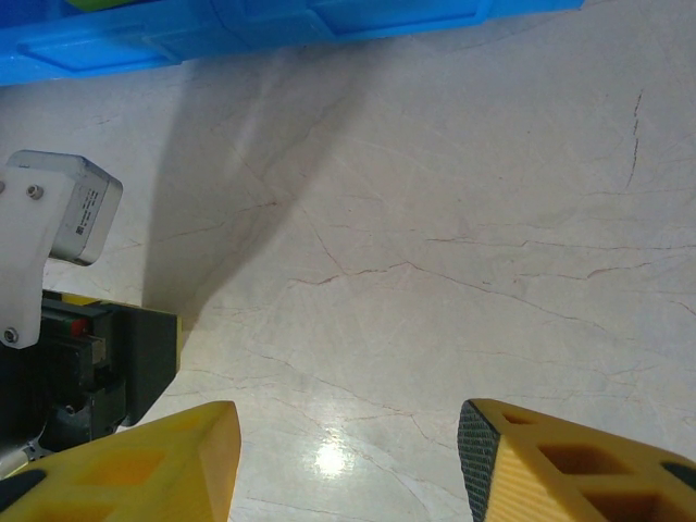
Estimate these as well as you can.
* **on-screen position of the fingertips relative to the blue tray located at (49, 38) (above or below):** below
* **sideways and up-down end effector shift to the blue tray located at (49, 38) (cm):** left 14.6 / up 7.9
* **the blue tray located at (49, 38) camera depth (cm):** 20.8
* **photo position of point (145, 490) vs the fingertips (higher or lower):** lower
